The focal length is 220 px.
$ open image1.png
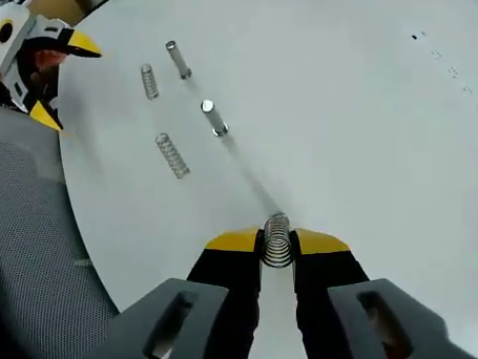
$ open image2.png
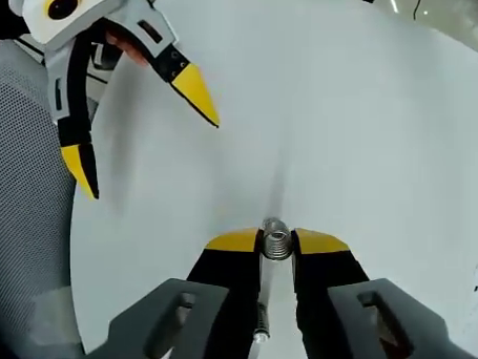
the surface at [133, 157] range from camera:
0.231 metres
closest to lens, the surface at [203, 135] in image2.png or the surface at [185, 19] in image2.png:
the surface at [203, 135] in image2.png
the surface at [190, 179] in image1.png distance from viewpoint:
0.231 metres
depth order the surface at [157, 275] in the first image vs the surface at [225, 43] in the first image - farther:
the surface at [225, 43] in the first image
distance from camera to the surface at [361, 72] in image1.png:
0.237 metres
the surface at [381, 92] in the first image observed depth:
0.226 metres
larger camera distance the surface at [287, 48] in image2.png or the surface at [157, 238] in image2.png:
the surface at [287, 48] in image2.png
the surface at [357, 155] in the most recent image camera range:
0.222 metres
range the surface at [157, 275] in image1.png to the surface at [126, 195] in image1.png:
0.094 metres
